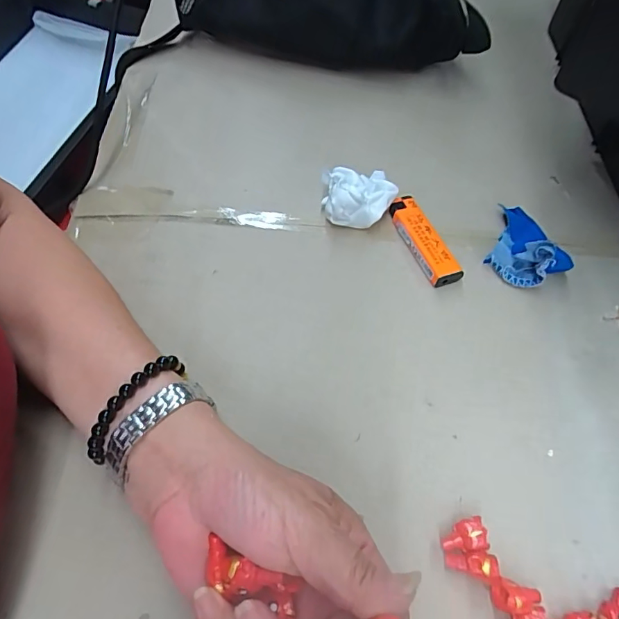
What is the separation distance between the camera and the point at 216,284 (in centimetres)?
33.2

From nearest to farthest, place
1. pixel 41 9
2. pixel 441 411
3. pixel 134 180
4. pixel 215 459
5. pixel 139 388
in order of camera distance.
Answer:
pixel 215 459
pixel 139 388
pixel 441 411
pixel 134 180
pixel 41 9

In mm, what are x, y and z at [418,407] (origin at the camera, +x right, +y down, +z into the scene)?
(69, 62, 300)

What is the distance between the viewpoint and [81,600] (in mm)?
246

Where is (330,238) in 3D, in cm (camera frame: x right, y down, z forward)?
(1.6, -5.5, 36.0)

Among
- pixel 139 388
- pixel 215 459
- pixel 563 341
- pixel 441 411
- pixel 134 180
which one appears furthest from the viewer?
pixel 134 180

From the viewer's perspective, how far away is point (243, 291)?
1.083ft

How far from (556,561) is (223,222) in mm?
307

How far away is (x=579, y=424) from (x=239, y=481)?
23.0 cm

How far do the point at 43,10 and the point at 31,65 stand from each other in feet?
0.388

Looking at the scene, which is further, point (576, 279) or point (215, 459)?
point (576, 279)

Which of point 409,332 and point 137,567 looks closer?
point 137,567

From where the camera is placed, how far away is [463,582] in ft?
0.858

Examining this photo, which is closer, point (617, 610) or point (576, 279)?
point (617, 610)

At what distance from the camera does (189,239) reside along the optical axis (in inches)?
13.80

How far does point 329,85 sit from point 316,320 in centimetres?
26.8

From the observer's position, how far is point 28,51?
0.833m

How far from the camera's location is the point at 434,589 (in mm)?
258

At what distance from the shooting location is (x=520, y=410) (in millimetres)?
309

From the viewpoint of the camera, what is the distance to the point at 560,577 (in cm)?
26.9

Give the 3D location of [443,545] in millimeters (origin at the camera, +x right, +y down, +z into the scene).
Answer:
(74, 131, 264)

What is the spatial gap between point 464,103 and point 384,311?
26.2cm

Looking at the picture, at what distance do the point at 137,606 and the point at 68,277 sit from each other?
0.611 ft
